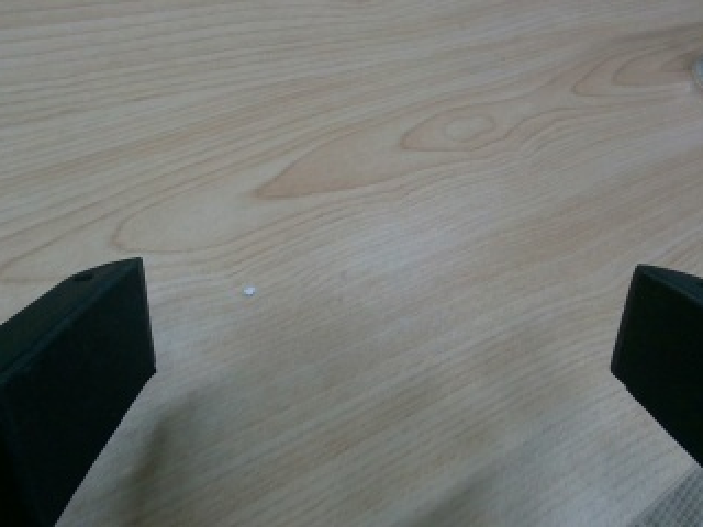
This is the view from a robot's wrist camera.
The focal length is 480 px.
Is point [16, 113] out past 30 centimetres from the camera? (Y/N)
N.
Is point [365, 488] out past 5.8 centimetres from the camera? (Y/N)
Y.
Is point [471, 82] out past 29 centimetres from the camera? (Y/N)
N.
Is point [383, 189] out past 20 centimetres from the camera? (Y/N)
N.
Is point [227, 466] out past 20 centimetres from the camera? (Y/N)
N.
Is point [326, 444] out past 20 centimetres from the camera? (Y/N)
N.
